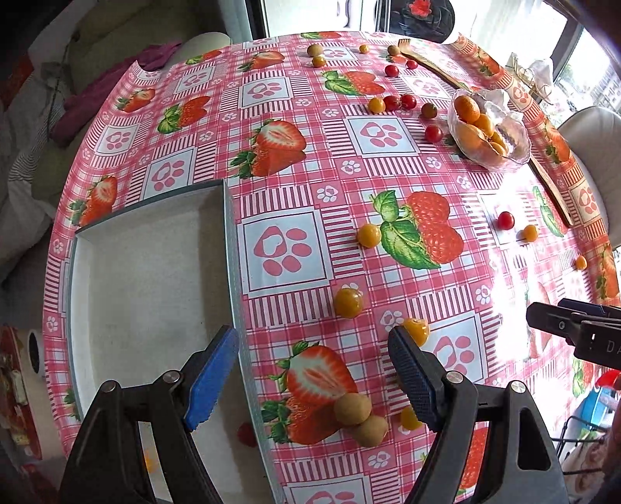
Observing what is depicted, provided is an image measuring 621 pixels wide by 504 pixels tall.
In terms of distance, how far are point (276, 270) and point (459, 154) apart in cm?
25.2

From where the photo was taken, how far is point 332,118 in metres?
0.244

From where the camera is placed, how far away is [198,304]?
0.183m

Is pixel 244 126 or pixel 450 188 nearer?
pixel 450 188

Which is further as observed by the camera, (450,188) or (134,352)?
(450,188)

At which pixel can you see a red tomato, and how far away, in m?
(247, 434), 0.151 m

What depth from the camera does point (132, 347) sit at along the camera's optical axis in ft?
0.559

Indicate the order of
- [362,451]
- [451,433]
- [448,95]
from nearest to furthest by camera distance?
[451,433] → [362,451] → [448,95]

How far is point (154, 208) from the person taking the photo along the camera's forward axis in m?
0.190

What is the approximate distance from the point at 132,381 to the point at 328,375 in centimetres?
18.6

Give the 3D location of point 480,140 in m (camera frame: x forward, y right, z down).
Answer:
(0.181, 0.176, -0.130)

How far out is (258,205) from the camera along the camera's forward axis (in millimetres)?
210

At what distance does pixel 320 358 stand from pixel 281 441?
0.080 metres

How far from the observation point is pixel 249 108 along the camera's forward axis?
0.254m

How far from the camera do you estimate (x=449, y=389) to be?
0.066m

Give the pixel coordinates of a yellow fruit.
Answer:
(150, 463)

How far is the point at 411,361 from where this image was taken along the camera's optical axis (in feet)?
0.275

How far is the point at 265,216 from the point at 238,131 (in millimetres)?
129

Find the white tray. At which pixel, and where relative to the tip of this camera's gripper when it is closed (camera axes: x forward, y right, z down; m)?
[148, 271], offset (0.061, -0.159, -0.028)

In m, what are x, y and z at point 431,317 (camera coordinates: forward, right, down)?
(0.179, 0.098, 0.044)
